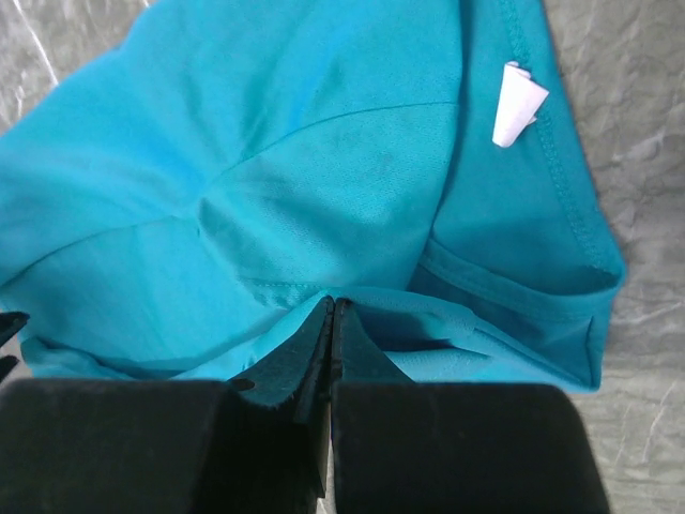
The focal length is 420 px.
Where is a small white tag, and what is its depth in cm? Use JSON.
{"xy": [521, 96], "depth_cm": 16.2}
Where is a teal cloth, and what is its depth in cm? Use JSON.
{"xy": [260, 157], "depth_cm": 21.8}
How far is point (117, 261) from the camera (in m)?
0.34
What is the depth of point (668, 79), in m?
0.15
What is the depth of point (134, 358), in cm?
38.0
